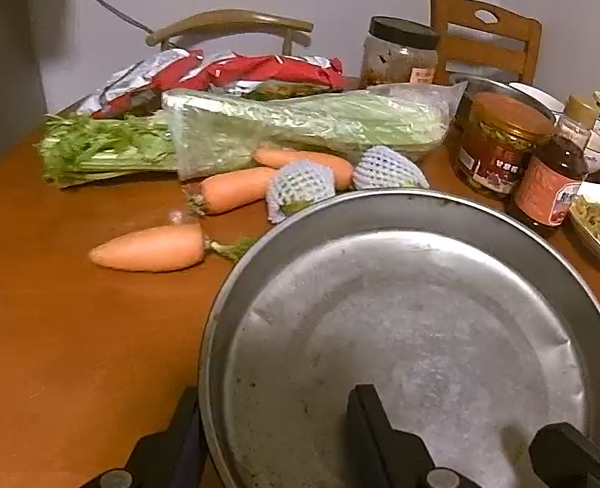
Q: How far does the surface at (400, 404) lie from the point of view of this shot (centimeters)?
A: I'd say 13 cm.
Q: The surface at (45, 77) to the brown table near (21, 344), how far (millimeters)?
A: That's roughly 1213 mm.
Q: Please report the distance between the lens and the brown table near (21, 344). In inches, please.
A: About 10 in.
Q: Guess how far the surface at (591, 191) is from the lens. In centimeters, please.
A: Approximately 47 cm.
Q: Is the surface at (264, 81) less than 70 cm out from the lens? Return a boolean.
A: true
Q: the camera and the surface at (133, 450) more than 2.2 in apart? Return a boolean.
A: true
